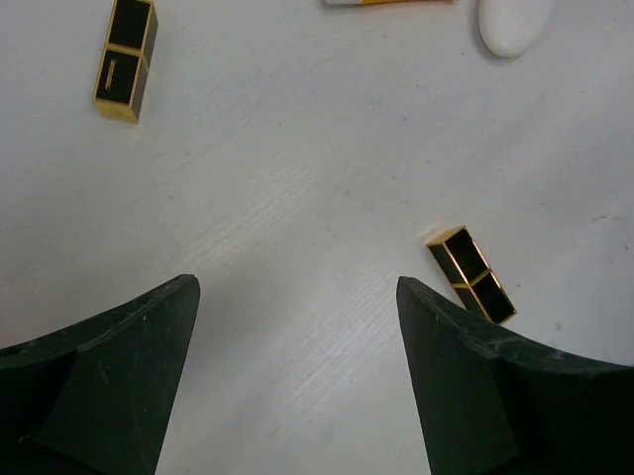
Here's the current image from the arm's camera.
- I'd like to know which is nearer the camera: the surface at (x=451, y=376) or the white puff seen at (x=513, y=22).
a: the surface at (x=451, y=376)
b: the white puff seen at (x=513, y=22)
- a
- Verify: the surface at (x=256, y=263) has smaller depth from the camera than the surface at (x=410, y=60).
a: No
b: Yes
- b
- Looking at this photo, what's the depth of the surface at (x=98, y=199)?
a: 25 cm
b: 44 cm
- a
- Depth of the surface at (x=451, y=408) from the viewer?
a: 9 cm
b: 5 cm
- a
